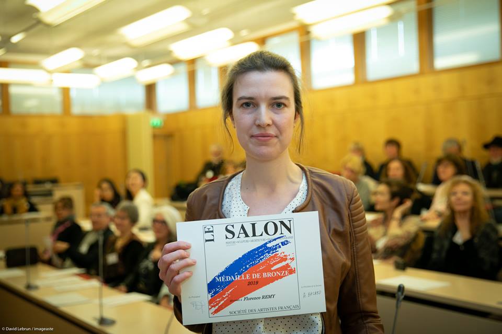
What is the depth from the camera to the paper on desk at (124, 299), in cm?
337.9
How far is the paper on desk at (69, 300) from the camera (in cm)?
342.8
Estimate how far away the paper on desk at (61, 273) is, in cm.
445.3
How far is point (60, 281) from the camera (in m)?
4.07
